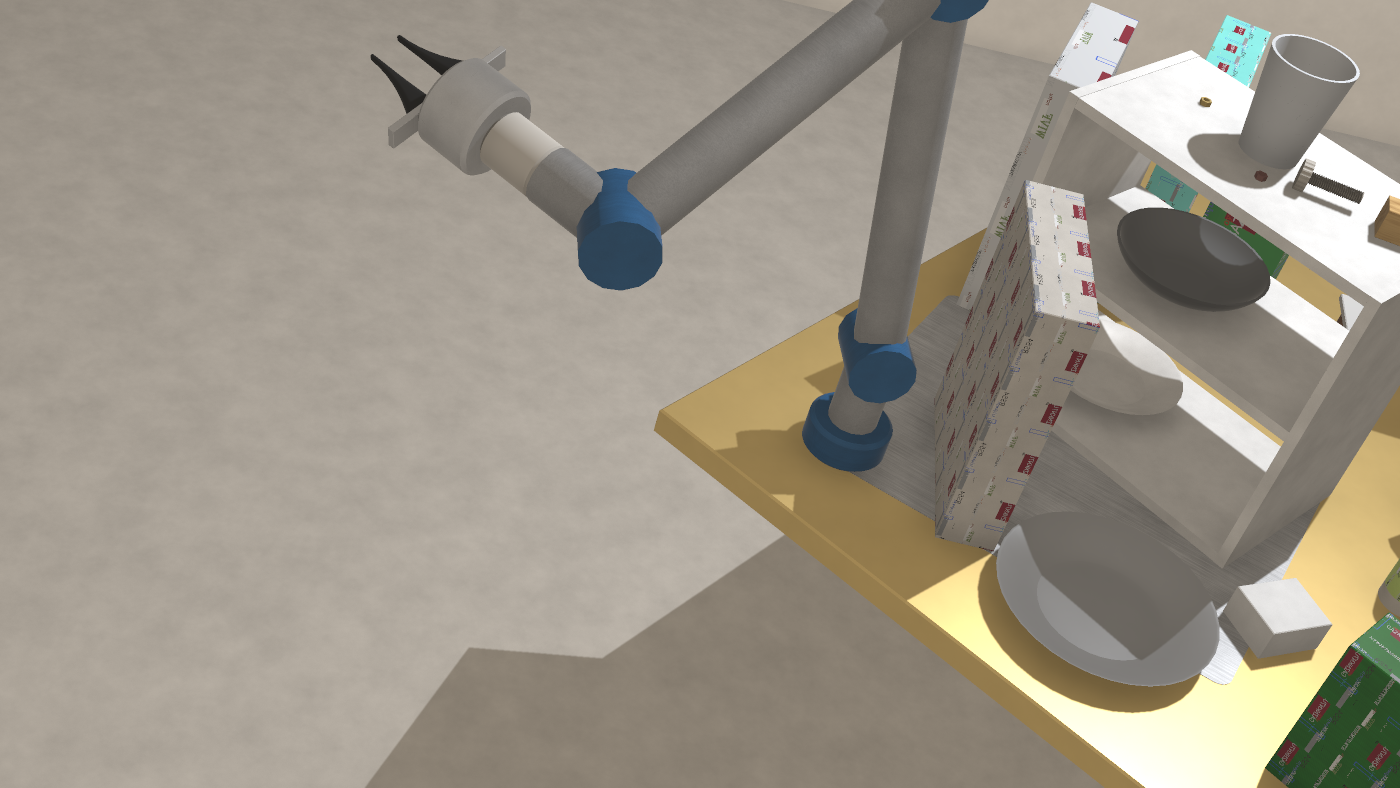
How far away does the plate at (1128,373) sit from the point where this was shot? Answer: 184 cm, roughly.
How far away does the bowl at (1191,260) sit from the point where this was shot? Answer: 173 cm, roughly.
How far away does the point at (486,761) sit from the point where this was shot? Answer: 230 cm, roughly.
